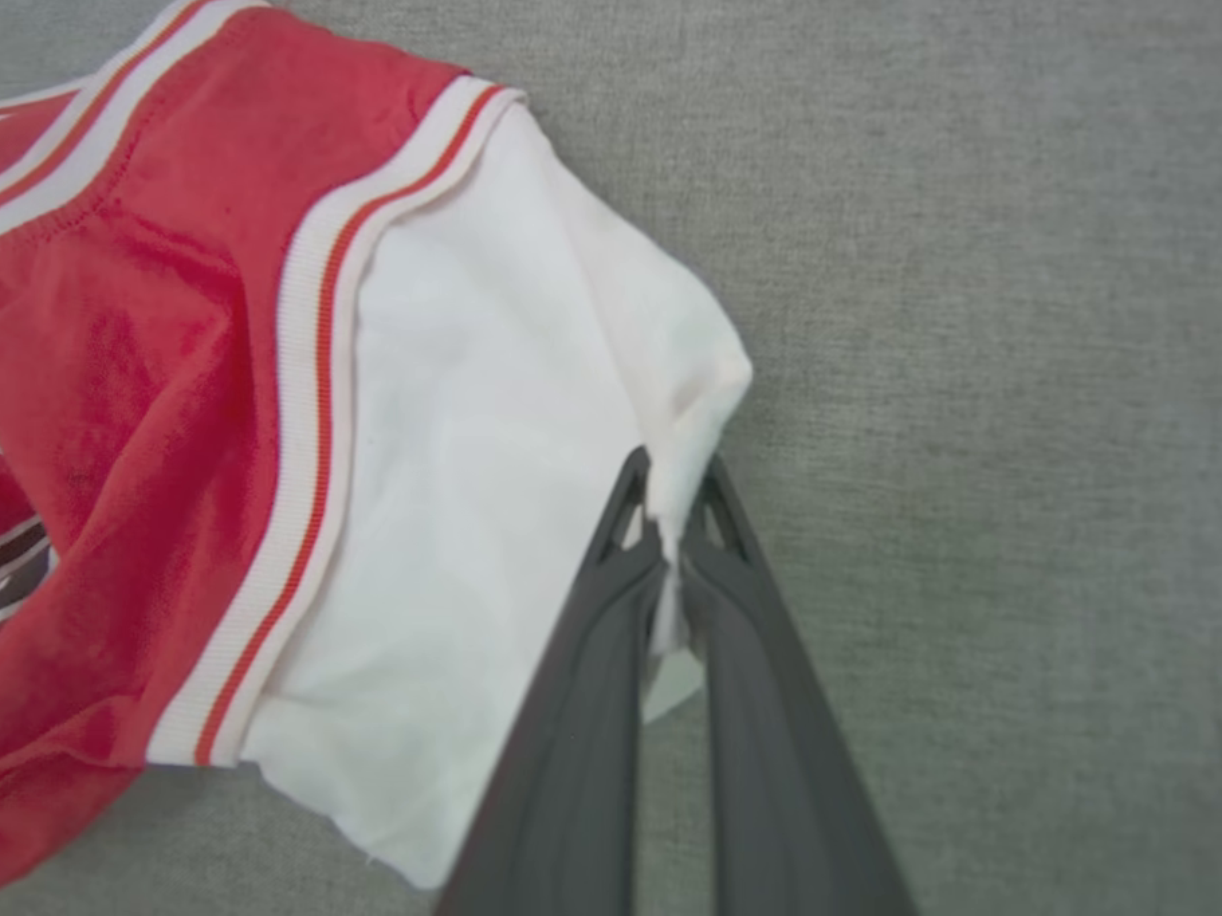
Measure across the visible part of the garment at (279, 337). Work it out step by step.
True size ~ 18.3 cm
Opposite edges: (279, 10), (279, 785)
Size in pixels = 785 - 10 = 775 px
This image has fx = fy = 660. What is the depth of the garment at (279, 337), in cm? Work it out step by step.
Depth = focal length * true size / size in pixels = 660 * 18.3 / 775 = 15.6 cm
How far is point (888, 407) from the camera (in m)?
0.132
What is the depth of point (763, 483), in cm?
13.3
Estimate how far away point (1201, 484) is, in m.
0.122
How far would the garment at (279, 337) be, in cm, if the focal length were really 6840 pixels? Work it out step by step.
Depth = focal length * true size / size in pixels = 6840 * 18.3 / 775 = 161.5 cm
